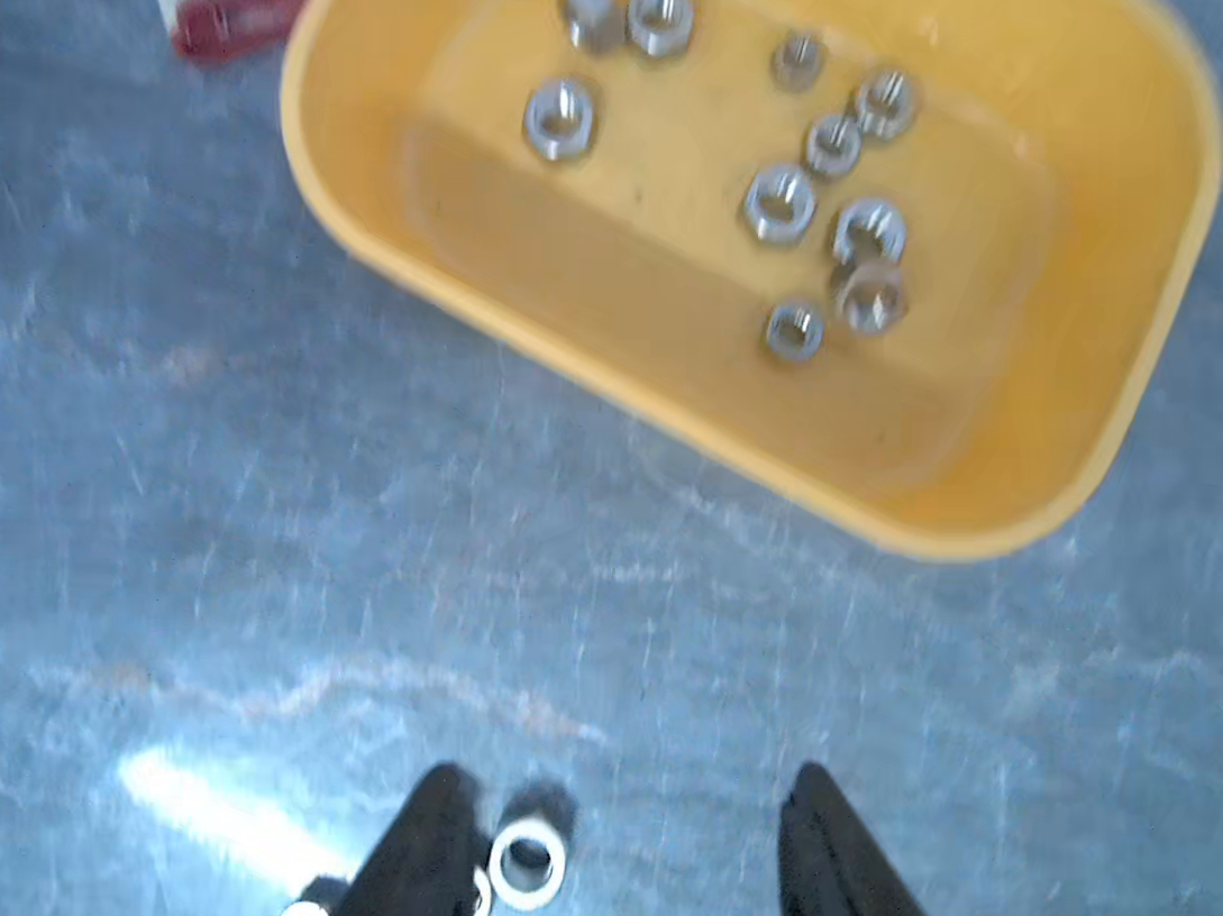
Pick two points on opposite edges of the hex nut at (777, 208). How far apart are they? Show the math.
Real size ≈ 2.9 cm
Opposite edges: (761, 241), (799, 166)
Size in pixels = √((799 - 761)² + (241 - 166)²) = 84 px
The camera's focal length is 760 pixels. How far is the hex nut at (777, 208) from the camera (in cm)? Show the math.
Depth = focal length × real size / size in pixels = 760 × 2.9 / 84 = 26.2 cm
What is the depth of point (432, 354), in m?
0.266
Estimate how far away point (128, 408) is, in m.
0.263
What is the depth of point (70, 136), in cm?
27.4
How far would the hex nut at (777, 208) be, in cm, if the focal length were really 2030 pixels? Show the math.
Depth = focal length × real size / size in pixels = 2030 × 2.9 / 84 = 70.1 cm
